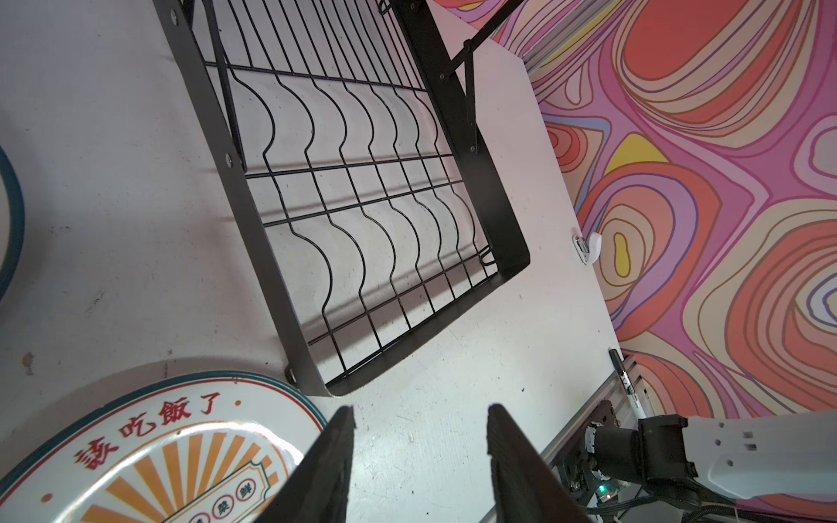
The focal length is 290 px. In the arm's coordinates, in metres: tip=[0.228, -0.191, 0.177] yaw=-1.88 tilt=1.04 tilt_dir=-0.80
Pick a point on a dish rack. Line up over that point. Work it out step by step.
Dish rack: at (382, 235)
Spot straight below the gripper: (281, 408)
Error right in the picture: about 0.069 m
Error up in the picture: about 0.145 m
Picture right, in the arm's axes = (cos(yaw), sin(yaw)) = (cos(-1.88), sin(-1.88)) = (-0.304, -0.953)
Picture up, in the arm's axes = (-sin(yaw), cos(yaw)) = (0.953, -0.304)
Move = error right * picture right + error up * picture up = 0.069 * (-0.304, -0.953) + 0.145 * (0.953, -0.304) = (0.117, -0.110) m
Goal = tip + move = (0.228, -0.191) + (0.117, -0.110) = (0.345, -0.301) m
Distance to move = sqrt(0.117^2 + (-0.110)^2) = 0.161 m
Already lined up (within 0.02 m)? 0.161 >= 0.02, so no
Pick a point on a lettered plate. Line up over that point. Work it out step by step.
Lettered plate: at (190, 451)
Spot straight below the gripper: (281, 408)
Error right in the picture: about -0.046 m
Error up in the picture: about -0.021 m
Picture right, in the arm's axes = (cos(yaw), sin(yaw)) = (cos(-1.88), sin(-1.88)) = (-0.304, -0.953)
Picture up, in the arm's axes = (-sin(yaw), cos(yaw)) = (0.953, -0.304)
Move = error right * picture right + error up * picture up = -0.046 * (-0.304, -0.953) + (-0.021) * (0.953, -0.304) = (-0.006, 0.050) m
Goal = tip + move = (0.228, -0.191) + (-0.006, 0.050) = (0.222, -0.141) m
Distance to move = sqrt((-0.006)^2 + 0.050^2) = 0.050 m
Already lined up (within 0.02 m)? 0.050 >= 0.02, so no
